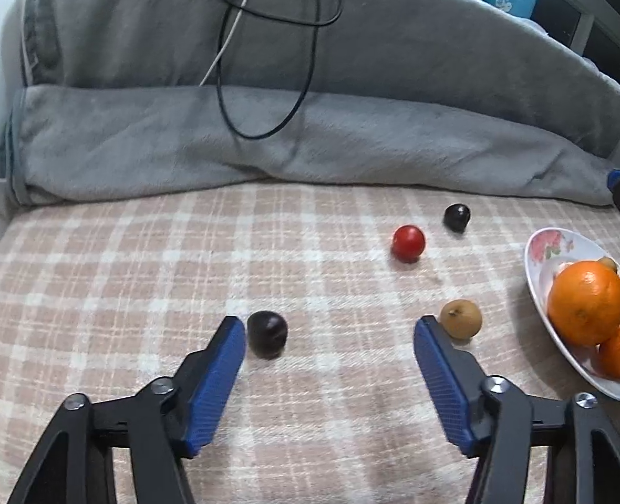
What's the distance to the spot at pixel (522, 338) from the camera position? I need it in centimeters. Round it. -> 19
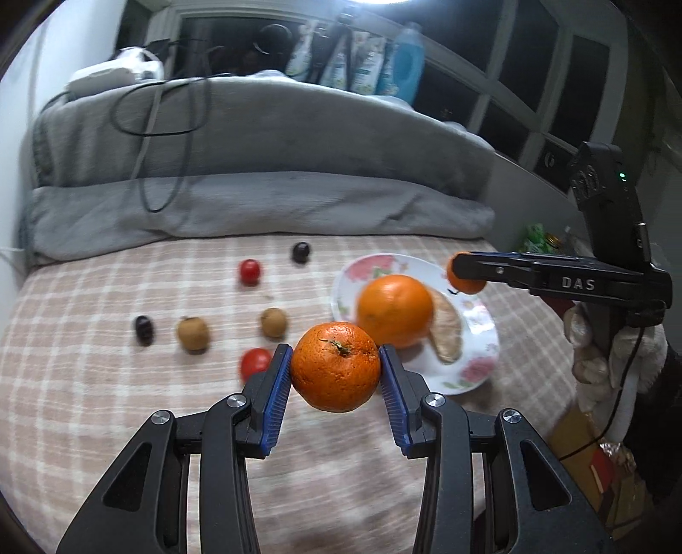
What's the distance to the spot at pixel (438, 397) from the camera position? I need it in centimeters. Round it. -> 8
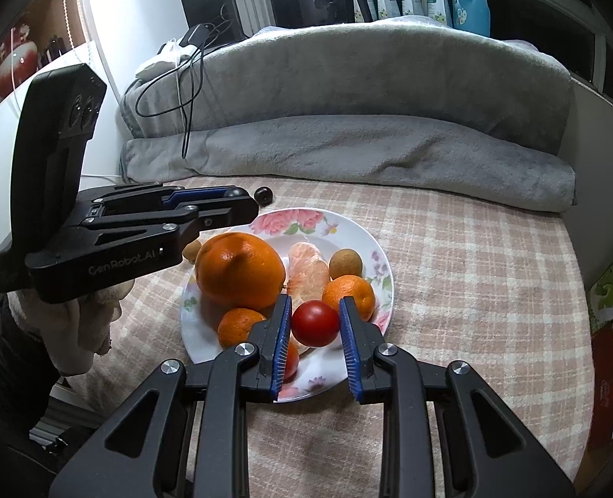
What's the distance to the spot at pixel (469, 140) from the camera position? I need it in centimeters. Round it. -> 22
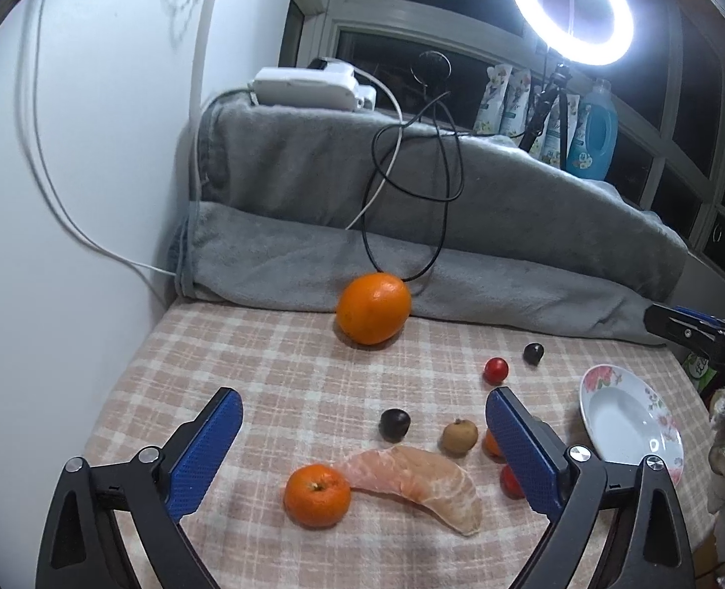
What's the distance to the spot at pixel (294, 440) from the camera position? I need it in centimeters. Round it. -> 20
